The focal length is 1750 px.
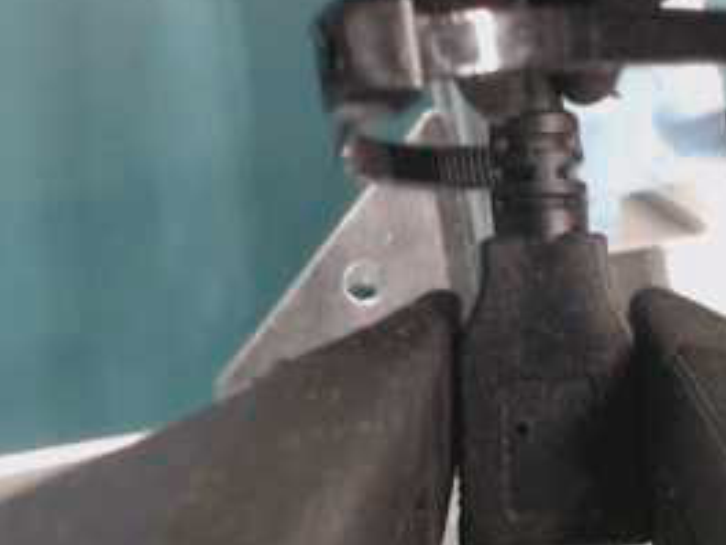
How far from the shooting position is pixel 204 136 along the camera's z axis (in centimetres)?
21.4

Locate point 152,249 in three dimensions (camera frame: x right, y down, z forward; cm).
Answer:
(-2.5, -0.3, 21.2)

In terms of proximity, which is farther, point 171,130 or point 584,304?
point 171,130

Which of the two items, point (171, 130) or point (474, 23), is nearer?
point (474, 23)

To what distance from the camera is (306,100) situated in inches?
8.48

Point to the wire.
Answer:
[551, 411]

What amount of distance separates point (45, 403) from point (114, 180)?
0.028 meters

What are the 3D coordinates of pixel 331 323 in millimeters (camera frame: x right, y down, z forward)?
(-3, 5, 188)

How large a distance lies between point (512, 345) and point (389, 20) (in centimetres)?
2.8

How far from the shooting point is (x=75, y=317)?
0.211m

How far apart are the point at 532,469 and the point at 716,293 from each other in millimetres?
62

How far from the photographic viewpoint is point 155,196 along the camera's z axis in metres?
0.213

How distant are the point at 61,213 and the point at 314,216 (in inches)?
1.18

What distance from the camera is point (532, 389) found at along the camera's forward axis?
0.132m

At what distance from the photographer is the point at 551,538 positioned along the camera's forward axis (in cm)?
13.0

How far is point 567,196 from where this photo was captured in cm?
13.7

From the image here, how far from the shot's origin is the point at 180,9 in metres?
0.216

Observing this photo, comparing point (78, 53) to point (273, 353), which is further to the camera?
point (78, 53)
